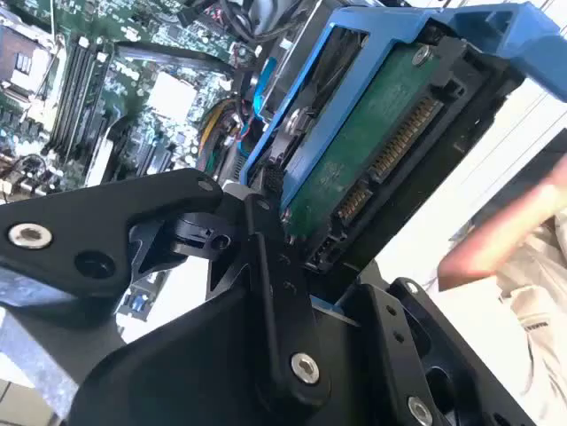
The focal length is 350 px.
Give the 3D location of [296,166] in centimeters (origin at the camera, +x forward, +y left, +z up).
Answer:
(14.0, -0.6, 1.8)

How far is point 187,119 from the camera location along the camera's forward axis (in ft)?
1.380

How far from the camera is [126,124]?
15.62 inches

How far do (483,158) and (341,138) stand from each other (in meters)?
0.436

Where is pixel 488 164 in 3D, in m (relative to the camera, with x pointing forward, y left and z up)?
(0.476, -0.282, 0.065)

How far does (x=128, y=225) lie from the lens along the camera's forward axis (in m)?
0.077

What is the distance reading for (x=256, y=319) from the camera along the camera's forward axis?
7.4cm

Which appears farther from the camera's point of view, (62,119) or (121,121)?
(62,119)

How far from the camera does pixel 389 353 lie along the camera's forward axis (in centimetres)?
8.1

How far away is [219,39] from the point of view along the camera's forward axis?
37.7 centimetres

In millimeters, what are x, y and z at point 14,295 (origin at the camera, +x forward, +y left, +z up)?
(59, 46, -14)

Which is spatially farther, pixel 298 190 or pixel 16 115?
pixel 16 115

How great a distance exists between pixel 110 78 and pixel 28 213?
0.391 m

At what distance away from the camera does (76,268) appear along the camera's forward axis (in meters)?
0.063

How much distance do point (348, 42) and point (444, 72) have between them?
71 mm

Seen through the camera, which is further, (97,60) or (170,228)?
(97,60)

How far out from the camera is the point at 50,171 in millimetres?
444

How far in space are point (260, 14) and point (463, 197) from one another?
0.367m

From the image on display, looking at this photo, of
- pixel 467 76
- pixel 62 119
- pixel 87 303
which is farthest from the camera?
pixel 62 119

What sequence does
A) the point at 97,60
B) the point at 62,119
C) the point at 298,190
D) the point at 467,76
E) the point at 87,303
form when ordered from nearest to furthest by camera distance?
1. the point at 87,303
2. the point at 467,76
3. the point at 298,190
4. the point at 97,60
5. the point at 62,119

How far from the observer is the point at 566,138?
18.75 inches

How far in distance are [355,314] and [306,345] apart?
0.036 metres
